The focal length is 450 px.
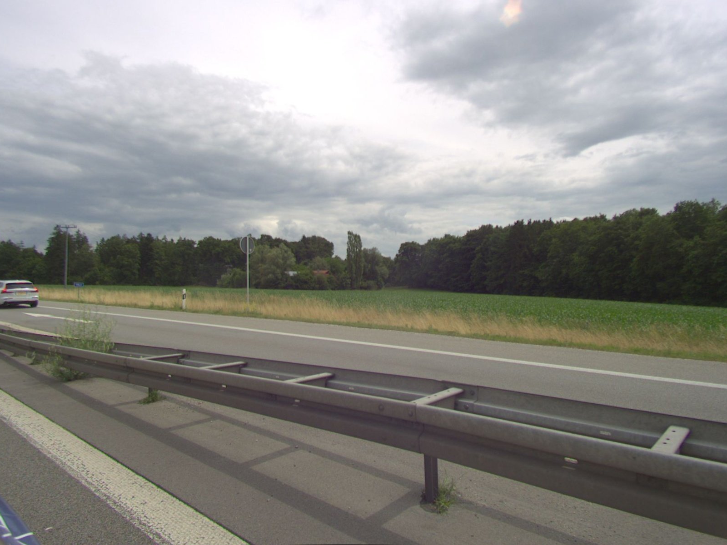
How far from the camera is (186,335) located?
1185 cm

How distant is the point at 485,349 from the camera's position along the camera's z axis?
9.83m

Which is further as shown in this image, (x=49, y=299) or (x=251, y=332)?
(x=49, y=299)

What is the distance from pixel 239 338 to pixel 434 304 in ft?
155

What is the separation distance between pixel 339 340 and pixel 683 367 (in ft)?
22.3

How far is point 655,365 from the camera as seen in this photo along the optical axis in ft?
26.8

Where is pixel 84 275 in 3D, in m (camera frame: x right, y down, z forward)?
(-19.47, 0.24, 30.85)

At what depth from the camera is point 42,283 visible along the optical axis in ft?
72.5

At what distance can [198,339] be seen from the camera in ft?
37.1

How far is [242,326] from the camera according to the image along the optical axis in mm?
14592

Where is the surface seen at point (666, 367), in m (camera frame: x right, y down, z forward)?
(5.18, 1.58, 7.97)

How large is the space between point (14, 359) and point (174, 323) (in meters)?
7.40

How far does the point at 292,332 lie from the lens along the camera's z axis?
12780 millimetres

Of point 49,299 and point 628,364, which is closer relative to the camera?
point 628,364

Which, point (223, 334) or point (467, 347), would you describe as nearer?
point (467, 347)

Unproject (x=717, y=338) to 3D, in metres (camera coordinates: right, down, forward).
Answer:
(16.64, 3.02, 22.05)

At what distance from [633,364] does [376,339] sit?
5508mm

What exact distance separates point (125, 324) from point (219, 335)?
18.9 feet

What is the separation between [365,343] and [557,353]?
167 inches

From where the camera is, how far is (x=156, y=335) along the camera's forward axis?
12.0 meters

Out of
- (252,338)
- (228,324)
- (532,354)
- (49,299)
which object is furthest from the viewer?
(49,299)

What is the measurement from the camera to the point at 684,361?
8571 millimetres

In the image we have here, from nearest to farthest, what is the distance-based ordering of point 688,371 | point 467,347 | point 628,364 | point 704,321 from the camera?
point 688,371, point 628,364, point 467,347, point 704,321
